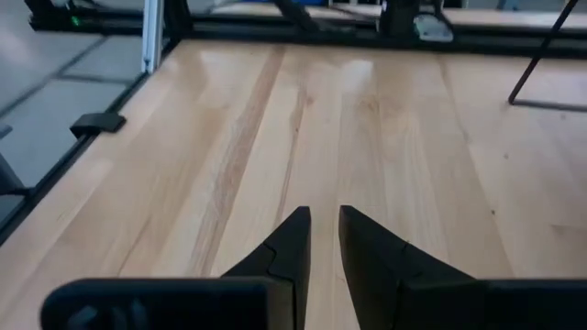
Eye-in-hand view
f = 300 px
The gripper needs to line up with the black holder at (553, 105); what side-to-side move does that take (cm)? Around 31 cm right.
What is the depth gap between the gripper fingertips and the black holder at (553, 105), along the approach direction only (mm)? Around 272 mm to go.
